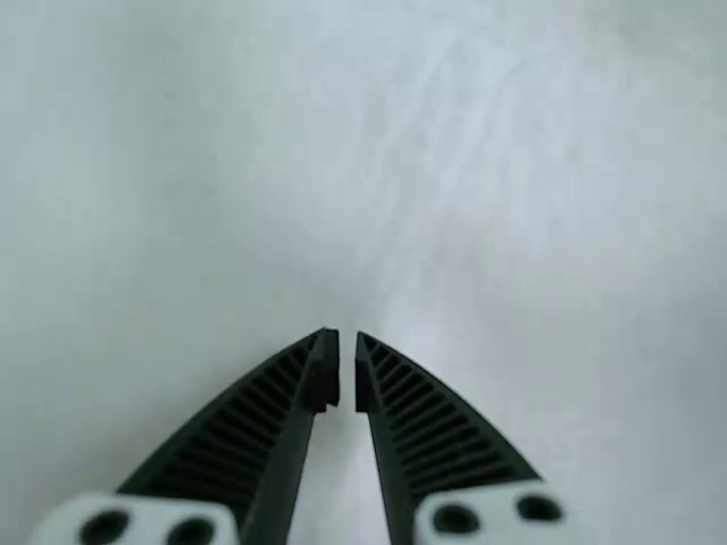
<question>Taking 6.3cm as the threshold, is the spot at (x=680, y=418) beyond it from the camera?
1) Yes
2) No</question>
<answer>1</answer>
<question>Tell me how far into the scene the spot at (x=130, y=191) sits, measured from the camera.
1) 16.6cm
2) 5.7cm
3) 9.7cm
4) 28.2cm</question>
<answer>1</answer>
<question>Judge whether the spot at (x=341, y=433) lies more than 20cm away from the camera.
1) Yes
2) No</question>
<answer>2</answer>
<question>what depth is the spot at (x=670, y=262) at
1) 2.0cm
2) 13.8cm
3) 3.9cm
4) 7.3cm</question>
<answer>2</answer>
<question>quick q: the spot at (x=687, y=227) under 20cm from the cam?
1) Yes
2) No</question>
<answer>1</answer>
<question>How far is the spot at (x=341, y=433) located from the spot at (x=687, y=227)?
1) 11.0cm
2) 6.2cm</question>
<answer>1</answer>
